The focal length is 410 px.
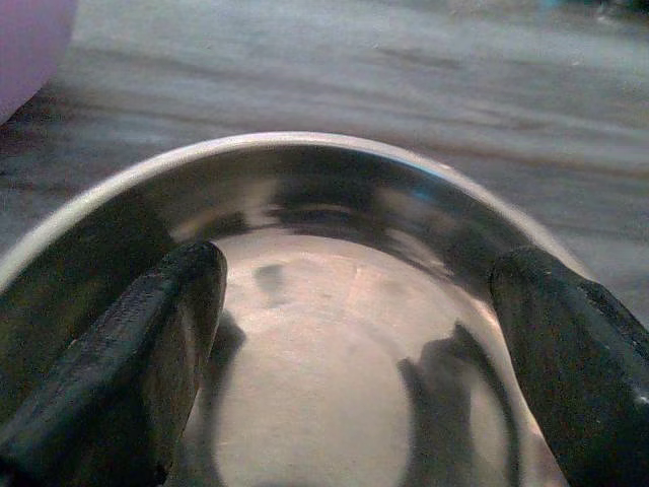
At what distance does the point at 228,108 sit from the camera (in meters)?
0.166

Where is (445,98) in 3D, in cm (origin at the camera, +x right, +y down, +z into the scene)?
(5.7, -6.4, 19.0)

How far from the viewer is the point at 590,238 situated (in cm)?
14.0

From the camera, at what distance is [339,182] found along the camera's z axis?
0.124 metres

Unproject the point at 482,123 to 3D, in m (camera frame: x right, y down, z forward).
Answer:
(0.071, -0.050, 0.181)

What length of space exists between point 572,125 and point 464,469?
0.162m

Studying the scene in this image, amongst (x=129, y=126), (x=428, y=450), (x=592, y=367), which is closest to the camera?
(x=592, y=367)

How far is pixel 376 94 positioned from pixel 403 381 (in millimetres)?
130

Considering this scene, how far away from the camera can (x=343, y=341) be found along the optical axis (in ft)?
0.361

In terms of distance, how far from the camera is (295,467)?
0.316ft

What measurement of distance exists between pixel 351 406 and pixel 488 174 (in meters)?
0.105

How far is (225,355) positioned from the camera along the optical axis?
11.3 cm

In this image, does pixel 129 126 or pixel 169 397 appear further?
pixel 129 126

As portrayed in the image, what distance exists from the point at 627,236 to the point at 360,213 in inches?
3.86

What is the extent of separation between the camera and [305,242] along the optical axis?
12.4cm

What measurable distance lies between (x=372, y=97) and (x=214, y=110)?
70 millimetres

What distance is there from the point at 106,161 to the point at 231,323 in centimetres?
7.1

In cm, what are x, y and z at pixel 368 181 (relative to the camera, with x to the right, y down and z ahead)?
(1.4, -1.7, 12.4)

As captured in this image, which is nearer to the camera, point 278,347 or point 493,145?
point 278,347

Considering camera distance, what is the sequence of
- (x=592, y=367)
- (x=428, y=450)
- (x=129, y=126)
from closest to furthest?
(x=592, y=367), (x=428, y=450), (x=129, y=126)

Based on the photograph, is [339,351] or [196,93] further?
[196,93]

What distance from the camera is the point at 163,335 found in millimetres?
64

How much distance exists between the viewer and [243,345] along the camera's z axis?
0.358ft
